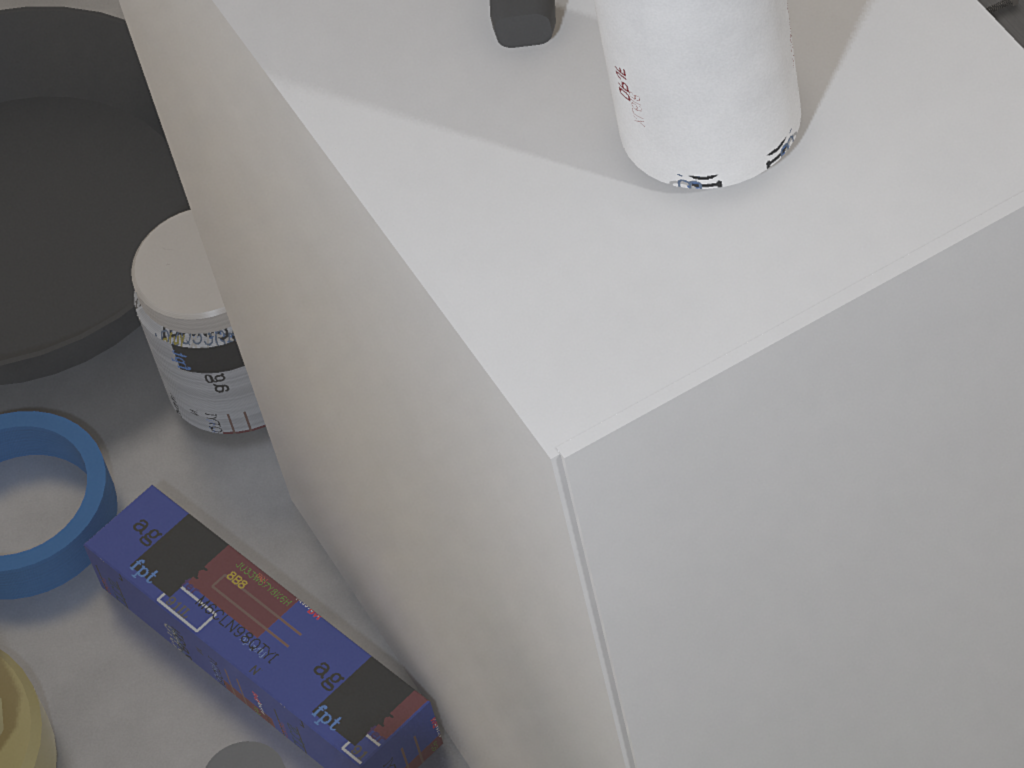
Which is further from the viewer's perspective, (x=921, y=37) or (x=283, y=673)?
(x=283, y=673)

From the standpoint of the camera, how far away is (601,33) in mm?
1138

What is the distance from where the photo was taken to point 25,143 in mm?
1889

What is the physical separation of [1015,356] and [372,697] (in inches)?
19.18

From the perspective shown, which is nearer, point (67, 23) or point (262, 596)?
point (262, 596)

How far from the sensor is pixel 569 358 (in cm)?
114.0

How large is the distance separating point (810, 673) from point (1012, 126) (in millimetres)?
223

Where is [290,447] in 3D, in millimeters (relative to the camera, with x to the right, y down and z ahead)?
(-101, 29, 1641)

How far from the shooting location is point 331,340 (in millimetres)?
1387

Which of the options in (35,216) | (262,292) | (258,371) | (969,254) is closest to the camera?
(969,254)

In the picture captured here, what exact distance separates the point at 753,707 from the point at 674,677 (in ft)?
0.170

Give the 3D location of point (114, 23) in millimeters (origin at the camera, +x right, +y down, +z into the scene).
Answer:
(-207, -188, 1876)

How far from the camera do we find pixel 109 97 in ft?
6.217

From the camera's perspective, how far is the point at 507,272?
116.5cm

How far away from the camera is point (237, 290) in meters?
1.549

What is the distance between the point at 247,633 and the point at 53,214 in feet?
1.044

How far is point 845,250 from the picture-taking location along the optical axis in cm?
114.9
